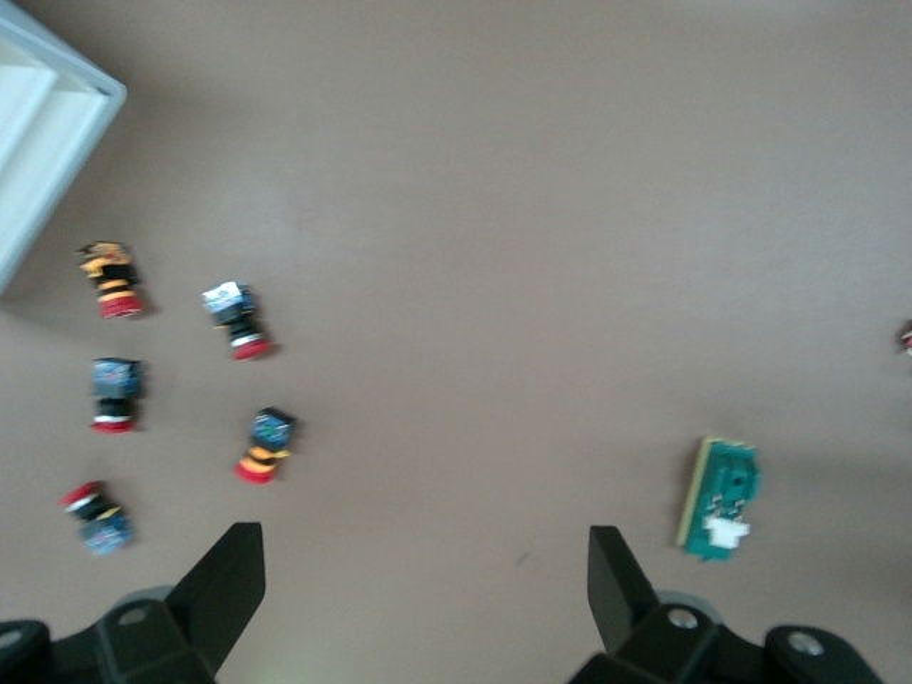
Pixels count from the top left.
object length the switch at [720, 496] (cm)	12.4
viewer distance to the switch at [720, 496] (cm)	53.6
